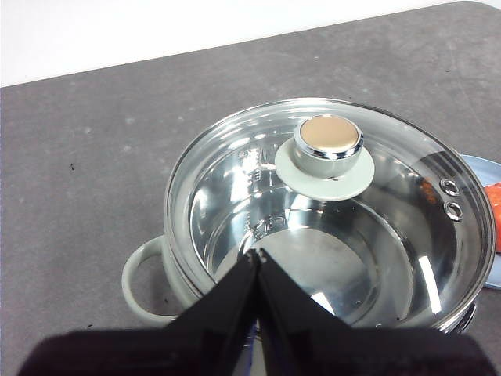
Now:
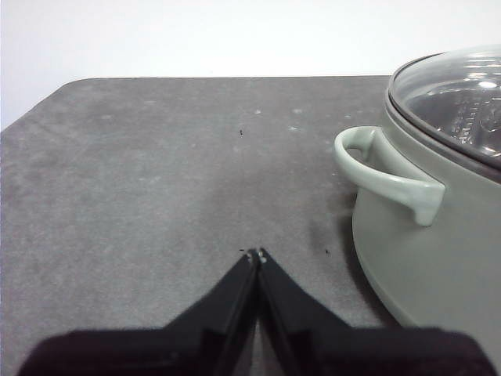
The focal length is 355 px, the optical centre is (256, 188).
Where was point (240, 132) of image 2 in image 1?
[71, 167]
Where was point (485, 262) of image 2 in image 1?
hidden
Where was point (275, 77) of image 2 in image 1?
[101, 68]
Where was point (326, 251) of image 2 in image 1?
[166, 300]
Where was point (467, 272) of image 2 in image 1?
hidden
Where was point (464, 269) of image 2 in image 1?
hidden
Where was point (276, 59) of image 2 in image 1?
[97, 49]
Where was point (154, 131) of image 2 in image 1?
out of view
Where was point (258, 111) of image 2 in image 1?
[88, 129]
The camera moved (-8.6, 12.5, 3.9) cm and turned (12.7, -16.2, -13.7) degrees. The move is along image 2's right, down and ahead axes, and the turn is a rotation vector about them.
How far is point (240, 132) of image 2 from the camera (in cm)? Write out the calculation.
Same point in image 1: (71, 167)
Lens distortion: small
Without the rotation = (71, 167) rotated by (-12.7, 16.2, 13.7) degrees = (184, 216)
Shift in y = 216 − 132 = 84 px
Pixels from centre = 216 − 188 = 28 px
Depth = (focal length × move down − pixels from centre × move ahead) / shift = (355 × 12.5 − 28 × 3.9) / 84 = (4437.5 − 109.2) / 84 = 4328.3 / 84 = 51.5 cm
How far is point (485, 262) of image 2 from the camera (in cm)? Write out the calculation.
Same point in image 1: hidden, so can't triangulate
Estimated depth ≈ 16.1 cm
